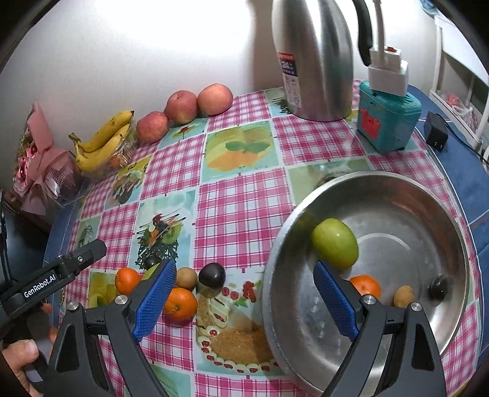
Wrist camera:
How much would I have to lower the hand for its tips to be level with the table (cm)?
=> 6.7 centimeters
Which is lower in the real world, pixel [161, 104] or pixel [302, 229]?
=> pixel [302, 229]
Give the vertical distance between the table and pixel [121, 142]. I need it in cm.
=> 5.4 centimeters
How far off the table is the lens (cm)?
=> 19.4 centimeters
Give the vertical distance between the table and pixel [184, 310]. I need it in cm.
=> 2.4 centimeters
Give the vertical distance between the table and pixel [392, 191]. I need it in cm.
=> 2.0 centimeters
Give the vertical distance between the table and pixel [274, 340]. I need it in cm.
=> 3.4 centimeters
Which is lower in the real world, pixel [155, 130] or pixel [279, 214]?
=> pixel [279, 214]
